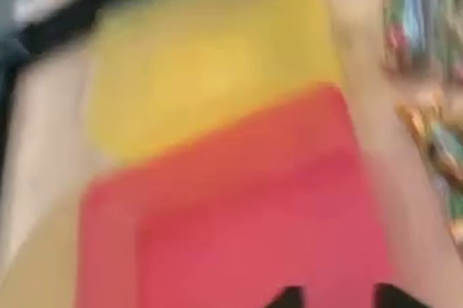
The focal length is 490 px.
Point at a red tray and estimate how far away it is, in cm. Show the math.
Position in the image: (240, 217)
Opposite edges: (78, 273), (374, 204)
Size in pixels = √((374 − 78)² + (273 − 204)²) = 304 px
True size ≈ 25.0 cm
Distance = focal length × true size ÷ size in pixels = 490 × 25.0 ÷ 304 = 40.3 cm
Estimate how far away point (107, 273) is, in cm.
42.4
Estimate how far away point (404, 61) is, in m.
0.441
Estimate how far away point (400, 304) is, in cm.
9.3
